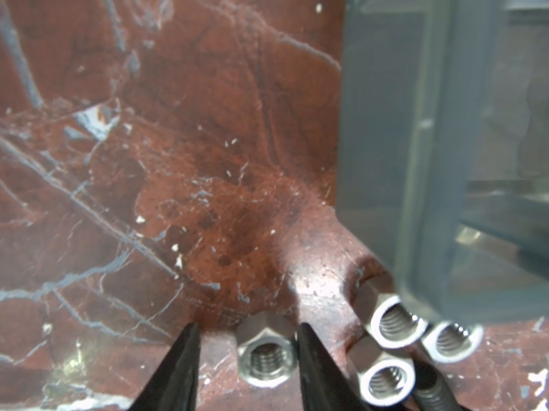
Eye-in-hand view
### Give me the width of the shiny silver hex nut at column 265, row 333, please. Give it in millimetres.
23 millimetres

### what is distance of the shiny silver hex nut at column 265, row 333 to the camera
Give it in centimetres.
9.0 centimetres

